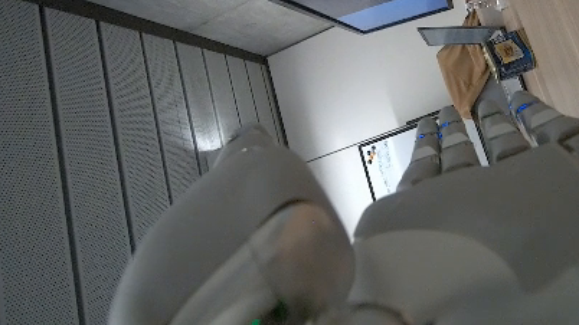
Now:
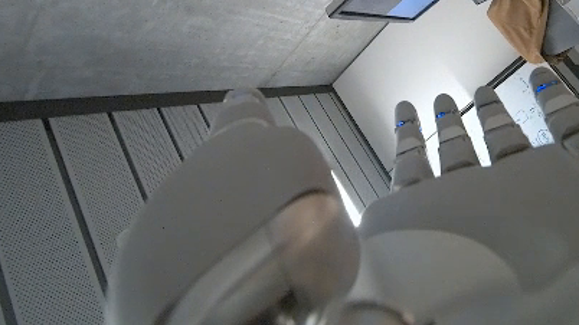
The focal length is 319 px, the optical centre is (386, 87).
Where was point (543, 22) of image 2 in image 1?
[481, 84]
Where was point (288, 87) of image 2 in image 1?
[217, 42]
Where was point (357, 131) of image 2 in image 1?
[277, 115]
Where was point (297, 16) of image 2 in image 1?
out of view
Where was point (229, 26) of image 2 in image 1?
out of view
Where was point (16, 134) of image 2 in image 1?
out of view
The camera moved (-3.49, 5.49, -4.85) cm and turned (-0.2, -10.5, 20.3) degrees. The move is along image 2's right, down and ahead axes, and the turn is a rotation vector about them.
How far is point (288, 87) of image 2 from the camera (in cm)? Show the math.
Match in image 1: (217, 42)
Lens distortion: small
Corrected for the turn = (217, 42) rotated by (0.2, 10.5, -20.3) degrees = (280, 91)
Parallax in x = 280 − 288 = -8 px, too small to triangulate
Depth ≈ 237.3 cm
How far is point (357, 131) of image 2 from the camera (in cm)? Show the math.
Match in image 1: (277, 115)
Lens distortion: small
Corrected for the turn = (277, 115) rotated by (0.2, 10.5, -20.3) degrees = (353, 137)
Parallax in y = 137 − 131 = 6 px, too small to triangulate
Depth ≈ 265.5 cm
